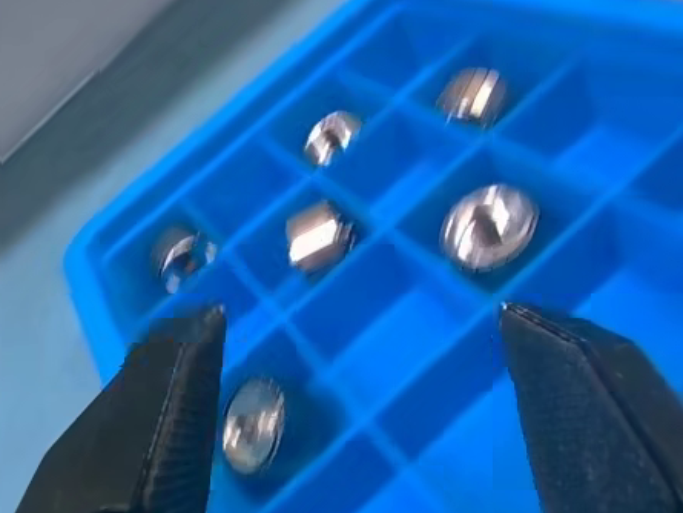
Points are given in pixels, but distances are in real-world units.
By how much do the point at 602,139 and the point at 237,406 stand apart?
0.177 metres

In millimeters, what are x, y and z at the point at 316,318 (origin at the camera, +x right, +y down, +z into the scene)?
(-10, 24, 229)

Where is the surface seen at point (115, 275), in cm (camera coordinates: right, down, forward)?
(-10.9, 0.9, 28.1)

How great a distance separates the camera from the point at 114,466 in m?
0.061

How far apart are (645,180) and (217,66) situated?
0.370 meters

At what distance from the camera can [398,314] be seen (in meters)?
0.235

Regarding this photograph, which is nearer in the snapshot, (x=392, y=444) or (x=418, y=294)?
(x=392, y=444)

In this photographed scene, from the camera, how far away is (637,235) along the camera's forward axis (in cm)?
19.2

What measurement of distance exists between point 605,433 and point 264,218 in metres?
0.206

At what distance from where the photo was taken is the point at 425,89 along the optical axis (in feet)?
0.907

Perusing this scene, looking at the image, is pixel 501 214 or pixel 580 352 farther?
pixel 501 214

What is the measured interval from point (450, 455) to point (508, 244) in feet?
0.245

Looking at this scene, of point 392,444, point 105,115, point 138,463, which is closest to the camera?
point 138,463

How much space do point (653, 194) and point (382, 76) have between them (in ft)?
0.516

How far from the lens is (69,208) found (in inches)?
18.03

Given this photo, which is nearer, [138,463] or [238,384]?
[138,463]

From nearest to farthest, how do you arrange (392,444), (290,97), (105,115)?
1. (392,444)
2. (290,97)
3. (105,115)

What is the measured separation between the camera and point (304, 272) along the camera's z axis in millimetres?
253

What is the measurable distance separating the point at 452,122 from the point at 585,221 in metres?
0.087

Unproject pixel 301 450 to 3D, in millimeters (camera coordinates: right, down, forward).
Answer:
(-14, 69, 208)

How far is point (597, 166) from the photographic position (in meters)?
0.238

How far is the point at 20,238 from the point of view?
0.466 meters

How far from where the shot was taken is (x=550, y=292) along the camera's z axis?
0.650 ft
